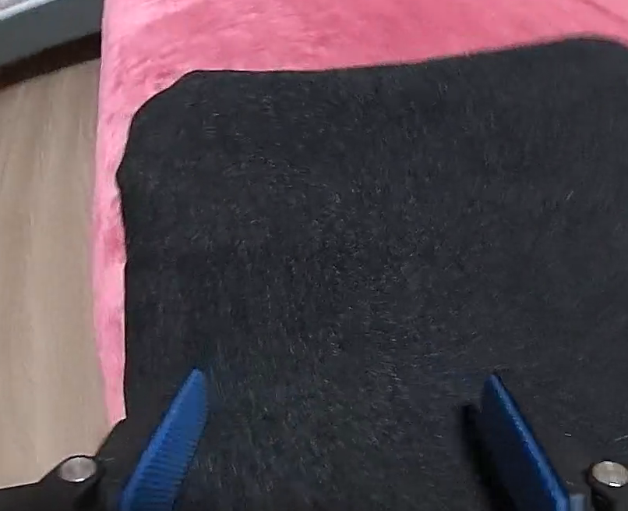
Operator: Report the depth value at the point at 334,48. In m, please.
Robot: around 0.339 m
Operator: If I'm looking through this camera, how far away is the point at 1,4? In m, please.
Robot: around 1.128 m
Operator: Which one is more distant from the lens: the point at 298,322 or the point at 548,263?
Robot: the point at 548,263
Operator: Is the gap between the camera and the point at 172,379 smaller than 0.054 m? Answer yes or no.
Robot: no
